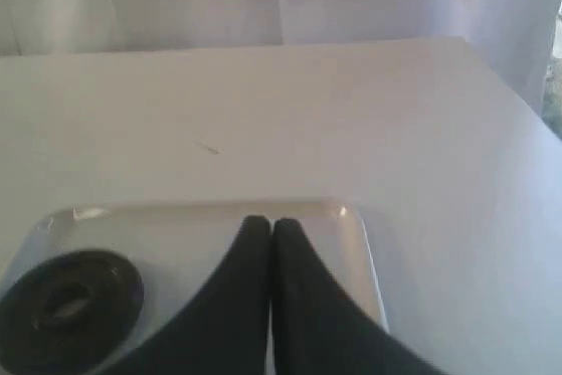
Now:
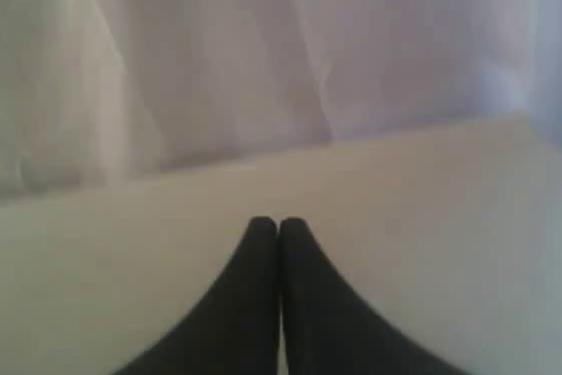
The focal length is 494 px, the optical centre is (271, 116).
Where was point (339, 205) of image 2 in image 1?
[281, 83]
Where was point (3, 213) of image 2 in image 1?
out of view
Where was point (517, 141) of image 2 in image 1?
[455, 56]
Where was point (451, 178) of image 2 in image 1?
[390, 74]
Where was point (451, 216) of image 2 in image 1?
[384, 96]
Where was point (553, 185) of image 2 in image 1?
[481, 84]
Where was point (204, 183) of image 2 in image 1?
[151, 60]
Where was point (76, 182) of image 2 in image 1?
[20, 49]
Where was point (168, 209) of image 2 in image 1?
[111, 74]
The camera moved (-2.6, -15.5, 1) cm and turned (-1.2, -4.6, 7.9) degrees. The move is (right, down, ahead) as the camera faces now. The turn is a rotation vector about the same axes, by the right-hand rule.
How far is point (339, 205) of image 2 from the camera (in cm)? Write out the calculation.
Match in image 1: (281, 83)
Lens distortion: small
Corrected for the turn = (281, 83) rotated by (1.2, 4.6, -7.9) degrees = (315, 69)
Shift in y = 69 - 205 = -136 px
Pixels from centre = 69 - 116 = -47 px
Depth = (focal length * move down - pixels from centre * move ahead) / shift = (494 * (-15.5) - (-47) * 1) / (-136) = (-7657 - (-47)) / (-136) = -7610 / (-136) = 56.0 cm
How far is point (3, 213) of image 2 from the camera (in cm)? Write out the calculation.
Match in image 1: out of view, so can't triangulate
Depth by eye: about 67.1 cm
